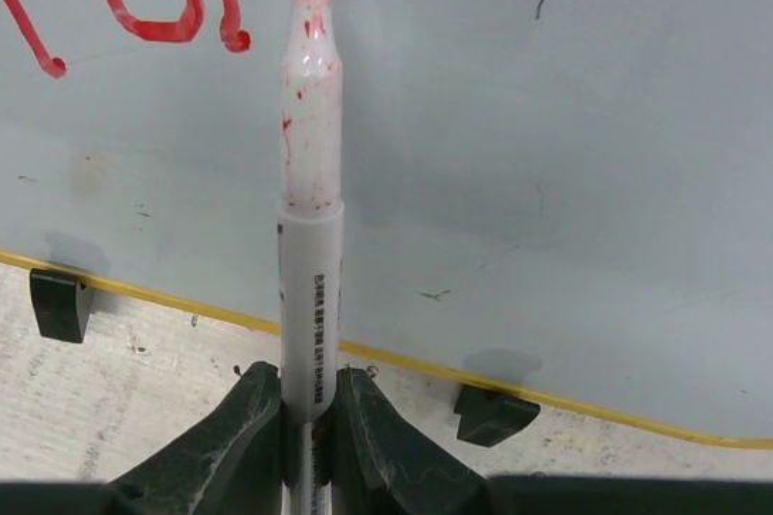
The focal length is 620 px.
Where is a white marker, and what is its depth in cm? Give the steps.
Pixel: (311, 243)
Edges: (279, 254), (343, 256)
Size in pixels = √((343 − 279)² + (256 − 254)²) = 64 px
Real size ≈ 1.0 cm
Distance = focal length × real size ÷ size in pixels = 620 × 1.0 ÷ 64 = 9.7 cm
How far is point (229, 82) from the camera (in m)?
0.101
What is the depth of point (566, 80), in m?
0.089
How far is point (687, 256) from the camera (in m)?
0.119
